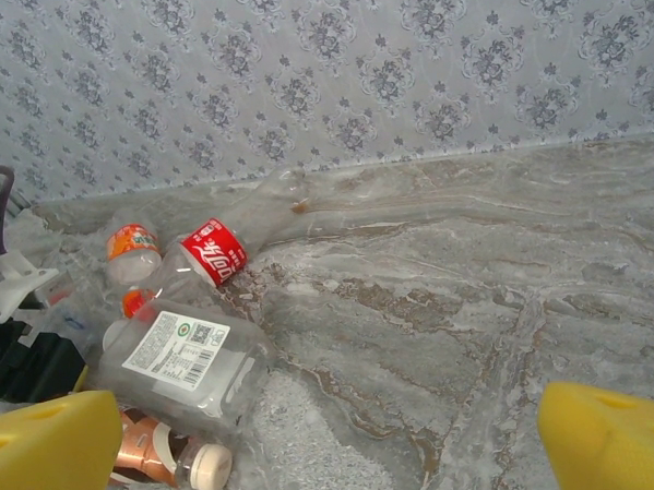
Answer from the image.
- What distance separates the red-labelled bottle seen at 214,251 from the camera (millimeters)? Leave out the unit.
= 440
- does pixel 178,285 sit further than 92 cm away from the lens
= no
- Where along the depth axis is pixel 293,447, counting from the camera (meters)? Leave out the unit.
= 0.328
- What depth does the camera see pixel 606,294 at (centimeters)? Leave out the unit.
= 34.7
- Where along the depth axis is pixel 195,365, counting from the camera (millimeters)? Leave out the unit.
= 344
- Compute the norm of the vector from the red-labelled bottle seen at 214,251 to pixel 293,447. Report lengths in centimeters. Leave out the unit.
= 20.8
